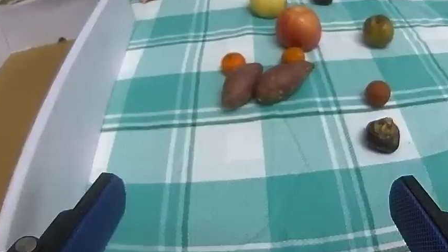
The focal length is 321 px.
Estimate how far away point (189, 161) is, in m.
0.336
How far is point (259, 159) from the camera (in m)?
0.332
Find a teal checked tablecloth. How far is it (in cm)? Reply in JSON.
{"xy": [312, 209], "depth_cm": 28.2}
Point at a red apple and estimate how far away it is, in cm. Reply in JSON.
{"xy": [299, 27], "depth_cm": 43.6}
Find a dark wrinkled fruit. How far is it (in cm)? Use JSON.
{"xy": [383, 135], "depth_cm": 31.2}
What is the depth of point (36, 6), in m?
0.494
